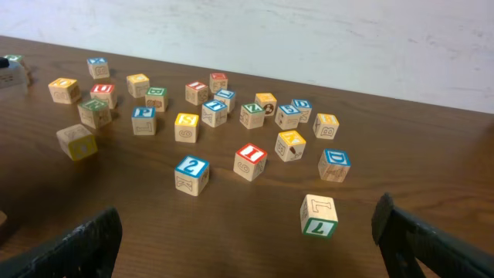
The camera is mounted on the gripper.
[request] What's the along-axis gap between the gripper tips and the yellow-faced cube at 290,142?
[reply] 23.9 cm.
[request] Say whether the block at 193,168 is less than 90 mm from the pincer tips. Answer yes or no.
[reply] No.
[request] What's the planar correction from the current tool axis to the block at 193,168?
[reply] Left: 5.8 cm / down: 7.6 cm.
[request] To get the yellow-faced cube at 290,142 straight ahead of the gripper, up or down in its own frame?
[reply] Down.
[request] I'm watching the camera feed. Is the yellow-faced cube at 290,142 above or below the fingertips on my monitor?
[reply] Above.
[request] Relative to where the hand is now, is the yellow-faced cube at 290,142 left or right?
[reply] Right.
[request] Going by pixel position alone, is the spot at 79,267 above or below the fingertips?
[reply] Below.
